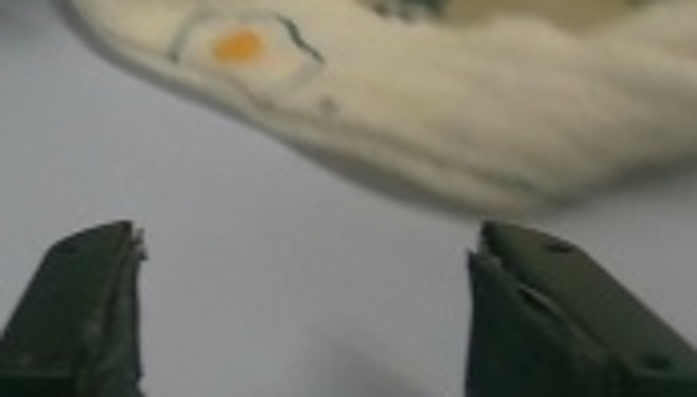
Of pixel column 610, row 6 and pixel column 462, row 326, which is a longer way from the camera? Pixel column 610, row 6
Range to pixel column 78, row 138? 6.4 inches
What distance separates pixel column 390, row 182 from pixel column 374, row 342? 1.2 inches
